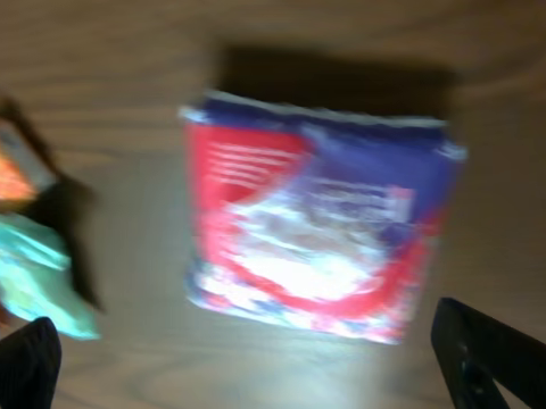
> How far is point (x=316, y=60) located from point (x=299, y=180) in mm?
79 millimeters
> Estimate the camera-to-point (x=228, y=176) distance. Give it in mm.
186 millimeters
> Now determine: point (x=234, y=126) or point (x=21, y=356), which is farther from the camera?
point (x=234, y=126)
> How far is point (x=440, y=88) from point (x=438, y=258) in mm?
110 millimeters
